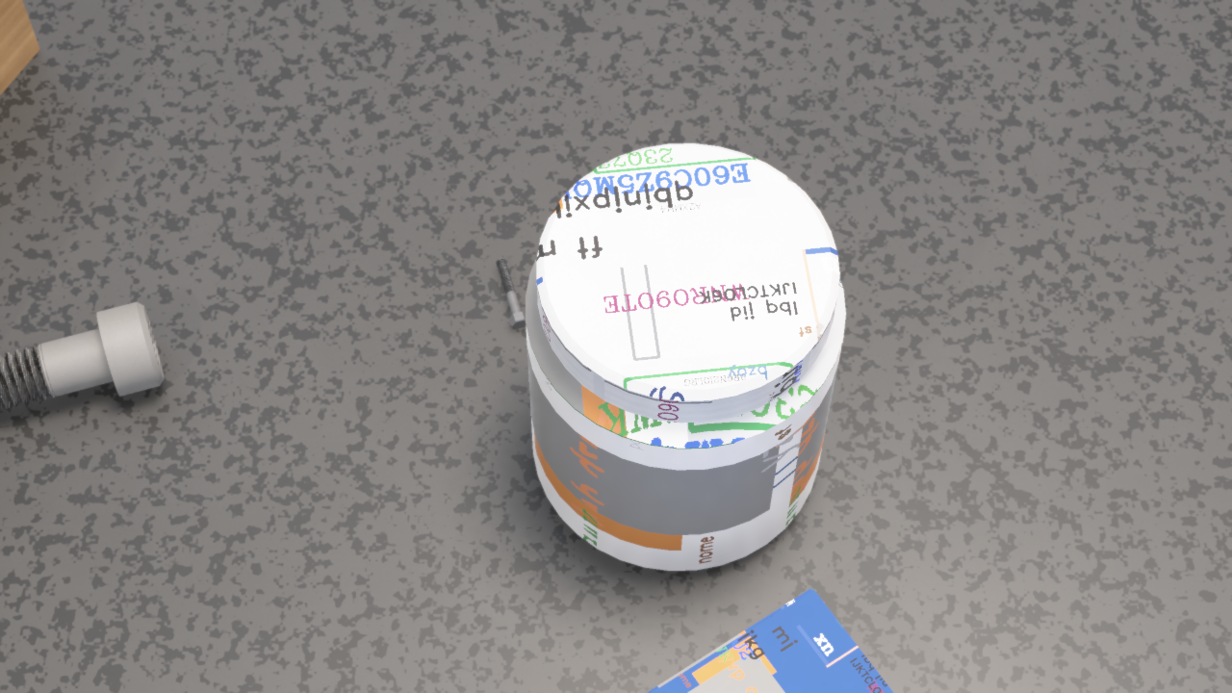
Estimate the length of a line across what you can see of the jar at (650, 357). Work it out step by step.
Actual size ≈ 7.7 cm
Edges: (527, 357), (838, 357)
Apparent size = 838 - 527 = 311 px
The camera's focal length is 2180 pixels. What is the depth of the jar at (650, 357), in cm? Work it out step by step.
Depth = focal length · actual size / apparent size = 2180 · 7.7 / 311 = 54.0 cm
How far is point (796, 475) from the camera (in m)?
0.575
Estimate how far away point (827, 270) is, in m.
0.533
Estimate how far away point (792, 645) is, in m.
0.559
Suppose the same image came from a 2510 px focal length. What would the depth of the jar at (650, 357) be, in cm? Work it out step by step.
Depth = focal length · actual size / apparent size = 2510 · 7.7 / 311 = 62.1 cm
